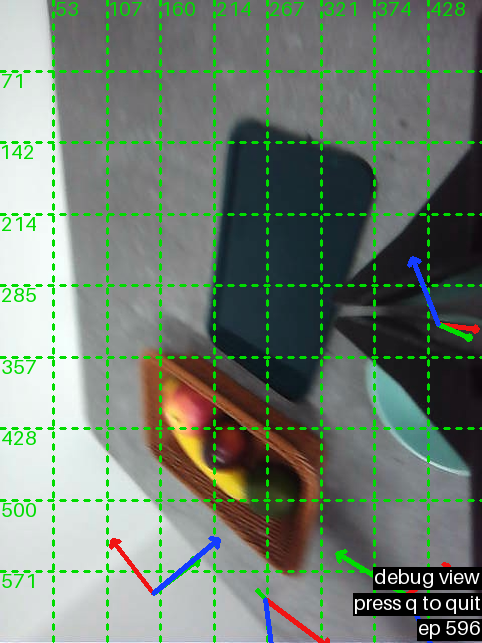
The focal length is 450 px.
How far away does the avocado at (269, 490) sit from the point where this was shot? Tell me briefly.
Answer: The avocado at (269, 490) is at a depth of 0.511 metres.
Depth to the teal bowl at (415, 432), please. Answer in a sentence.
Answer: In camera coordinates, the teal bowl at (415, 432) has a depth of 0.359 metres.
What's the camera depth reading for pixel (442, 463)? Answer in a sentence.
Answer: From where the picture was taken, pixel (442, 463) is about 0.340 metres away.
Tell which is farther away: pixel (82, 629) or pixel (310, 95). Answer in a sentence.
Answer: Between pixel (82, 629) and pixel (310, 95), the more distant from the lens is pixel (82, 629).
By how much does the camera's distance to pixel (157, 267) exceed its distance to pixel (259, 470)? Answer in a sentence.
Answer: Compared with pixel (259, 470), pixel (157, 267) is farther from the lens by 0.082 metres.
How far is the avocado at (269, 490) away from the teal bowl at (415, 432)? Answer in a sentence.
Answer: The actual distance between the avocado at (269, 490) and the teal bowl at (415, 432) is close to 0.213 metres.
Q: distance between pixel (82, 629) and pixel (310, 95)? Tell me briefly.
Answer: The distance separating pixel (82, 629) and pixel (310, 95) is roughly 1.046 metres.
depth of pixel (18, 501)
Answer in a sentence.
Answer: The estimated depth of pixel (18, 501) from the camera is 0.948 metres.
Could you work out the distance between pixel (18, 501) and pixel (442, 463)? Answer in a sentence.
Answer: Measured point to point, pixel (18, 501) and pixel (442, 463) are 0.907 metres apart.
